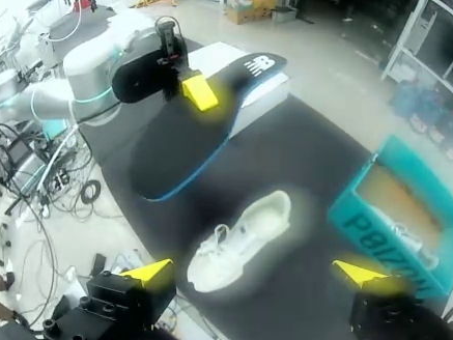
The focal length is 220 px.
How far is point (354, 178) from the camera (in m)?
0.628
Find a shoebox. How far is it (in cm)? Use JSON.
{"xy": [397, 192], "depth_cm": 61.4}
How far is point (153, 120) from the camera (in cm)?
20.5
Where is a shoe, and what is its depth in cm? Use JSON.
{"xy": [219, 260], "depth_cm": 41.9}
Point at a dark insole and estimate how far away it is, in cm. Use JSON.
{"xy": [182, 138], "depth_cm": 19.4}
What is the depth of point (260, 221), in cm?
49.7
